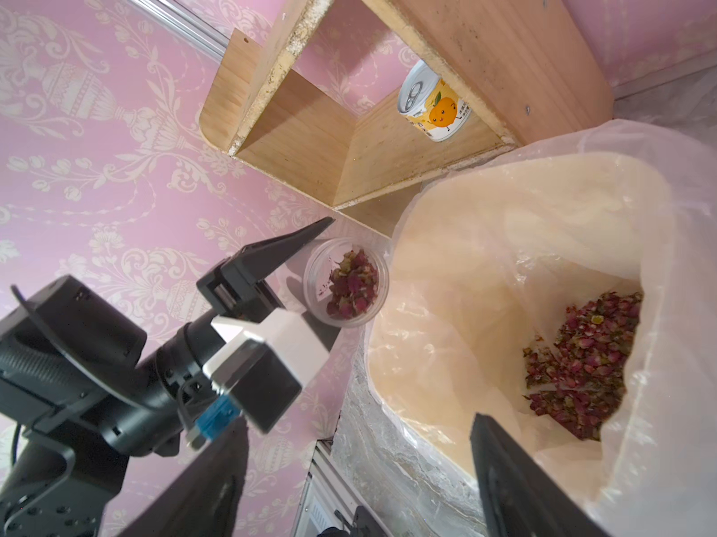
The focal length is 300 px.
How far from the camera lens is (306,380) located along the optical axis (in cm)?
14.8

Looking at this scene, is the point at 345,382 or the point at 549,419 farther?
the point at 345,382

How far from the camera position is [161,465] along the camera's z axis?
0.618 metres

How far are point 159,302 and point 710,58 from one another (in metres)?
0.907

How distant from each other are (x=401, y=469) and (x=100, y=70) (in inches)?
33.72

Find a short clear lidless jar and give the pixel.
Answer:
(346, 281)

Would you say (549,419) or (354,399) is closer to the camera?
(549,419)

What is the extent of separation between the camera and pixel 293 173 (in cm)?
56.9

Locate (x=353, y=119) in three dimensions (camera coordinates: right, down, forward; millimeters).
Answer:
(-10, -298, 641)

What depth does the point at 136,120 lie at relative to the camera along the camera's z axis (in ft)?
1.836

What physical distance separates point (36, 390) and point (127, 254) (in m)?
0.478

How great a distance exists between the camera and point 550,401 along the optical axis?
37.7 centimetres

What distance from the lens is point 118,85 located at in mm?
543

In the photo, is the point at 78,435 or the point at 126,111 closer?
the point at 78,435

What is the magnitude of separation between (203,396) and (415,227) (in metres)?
0.231

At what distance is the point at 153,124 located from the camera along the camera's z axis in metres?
0.573

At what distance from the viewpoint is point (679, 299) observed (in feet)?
0.454

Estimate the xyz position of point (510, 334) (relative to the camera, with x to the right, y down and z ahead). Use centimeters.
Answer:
(20.7, 8.3, 41.2)
